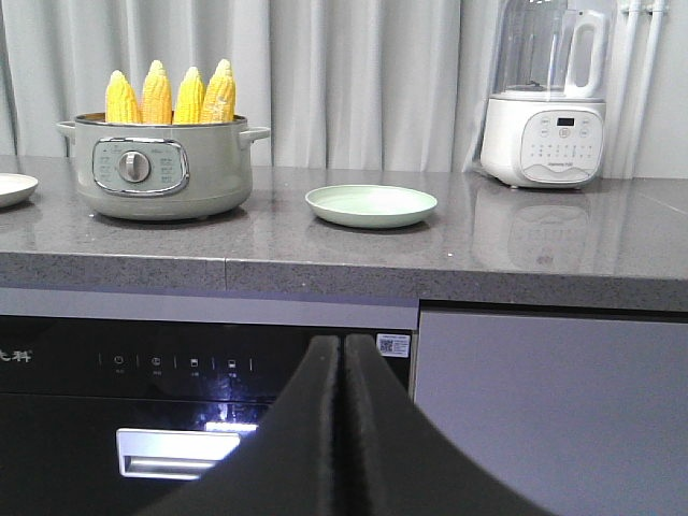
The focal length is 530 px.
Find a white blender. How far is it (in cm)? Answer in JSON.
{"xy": [543, 133], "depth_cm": 97.2}
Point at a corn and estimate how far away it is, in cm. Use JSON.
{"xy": [120, 97], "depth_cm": 78.2}
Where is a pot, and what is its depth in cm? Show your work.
Location: (140, 172)
Opposite edges: (161, 219), (163, 124)
Span in pixels = sqrt((163 - 161)**2 + (219 - 124)**2) = 95 px
True span ~ 12.1 cm
Depth = focal length * true span / span in pixels = 530 * 12.1 / 95 = 67.5 cm
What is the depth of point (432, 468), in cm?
6.8
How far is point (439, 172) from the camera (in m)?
1.232
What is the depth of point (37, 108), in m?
1.180
